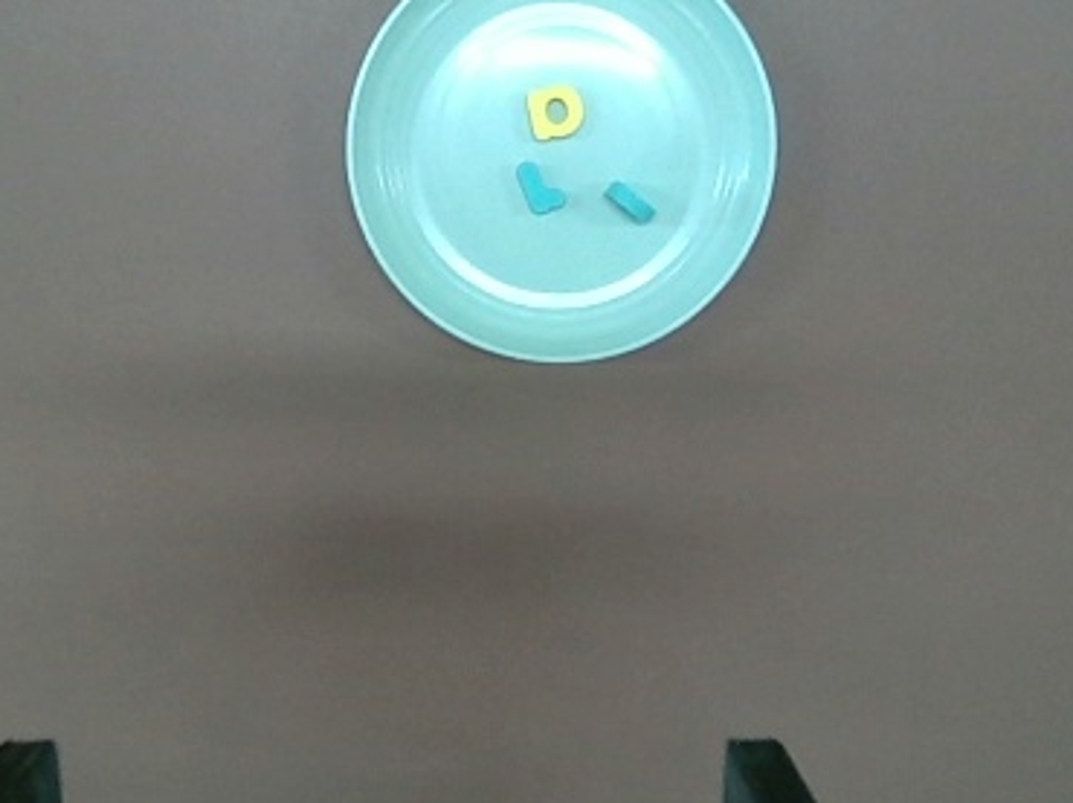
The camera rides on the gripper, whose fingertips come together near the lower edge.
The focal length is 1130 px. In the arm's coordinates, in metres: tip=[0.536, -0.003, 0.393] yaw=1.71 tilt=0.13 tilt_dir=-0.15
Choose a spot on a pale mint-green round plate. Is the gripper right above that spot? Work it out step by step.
Pale mint-green round plate: at (532, 276)
Going straight down, the gripper lands at: (475, 297)
Error right in the image ≈ 0.027 m
Error up in the image ≈ 0.008 m
Image right, in the arm's axes = (cos(yaw), sin(yaw)) = (cos(1.71), sin(1.71)) = (-0.139, 0.990)
Image up, in the arm's axes = (-sin(yaw), cos(yaw)) = (-0.990, -0.139)
Move = error right * image right + error up * image up = 0.027 * (-0.139, 0.990) + 0.008 * (-0.990, -0.139) = (-0.012, 0.026) m
New position = tip + move = (0.536, -0.003) + (-0.012, 0.026) = (0.524, 0.023) m
Length of the move = sqrt((-0.012)^2 + 0.026^2) = 0.029 m
Lined up (within 0.02 m)? 0.029 >= 0.02, so no
